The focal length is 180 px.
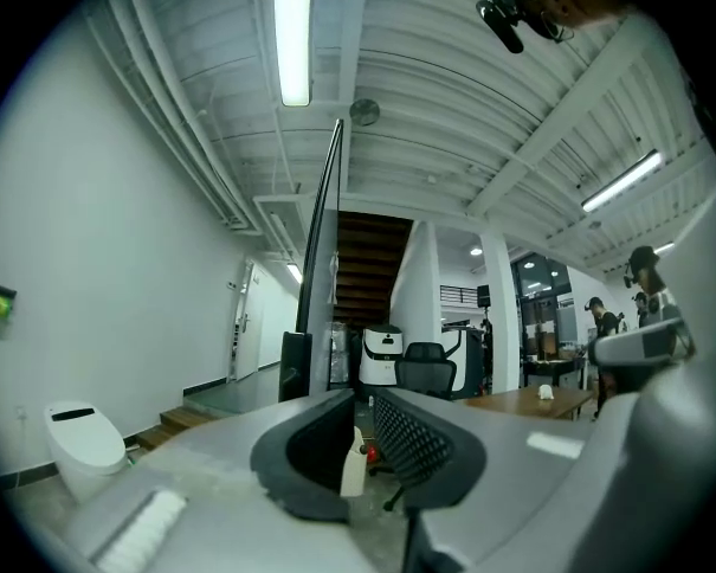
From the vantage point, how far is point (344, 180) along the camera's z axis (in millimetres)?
1656

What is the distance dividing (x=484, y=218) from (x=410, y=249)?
1.101 metres

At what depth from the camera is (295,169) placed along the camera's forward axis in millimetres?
1722

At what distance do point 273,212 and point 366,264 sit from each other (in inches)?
60.39

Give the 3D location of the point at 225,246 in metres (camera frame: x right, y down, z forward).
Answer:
(-1.897, -0.590, 2.197)

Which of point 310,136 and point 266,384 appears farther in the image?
point 266,384

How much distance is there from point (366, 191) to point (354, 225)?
0.563 m

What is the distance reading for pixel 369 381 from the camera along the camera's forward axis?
82.47 inches

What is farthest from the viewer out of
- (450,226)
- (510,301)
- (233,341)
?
(233,341)

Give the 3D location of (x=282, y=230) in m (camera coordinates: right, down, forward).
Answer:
(-1.065, -0.803, 2.362)

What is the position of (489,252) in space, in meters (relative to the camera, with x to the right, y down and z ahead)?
(1.675, -0.446, 1.983)

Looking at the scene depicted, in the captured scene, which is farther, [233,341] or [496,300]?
[233,341]

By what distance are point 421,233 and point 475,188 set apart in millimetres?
857

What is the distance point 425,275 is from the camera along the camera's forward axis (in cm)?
204.6

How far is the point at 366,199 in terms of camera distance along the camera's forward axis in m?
1.830

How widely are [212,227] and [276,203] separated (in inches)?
35.12

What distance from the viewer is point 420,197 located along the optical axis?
1.912 metres

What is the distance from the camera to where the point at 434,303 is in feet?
5.986

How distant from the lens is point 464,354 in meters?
1.923

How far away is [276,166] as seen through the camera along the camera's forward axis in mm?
1655

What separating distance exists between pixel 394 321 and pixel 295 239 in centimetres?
214.2

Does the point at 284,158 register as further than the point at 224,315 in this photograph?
No

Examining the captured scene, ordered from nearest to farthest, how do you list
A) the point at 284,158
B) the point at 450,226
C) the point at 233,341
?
the point at 284,158 < the point at 450,226 < the point at 233,341
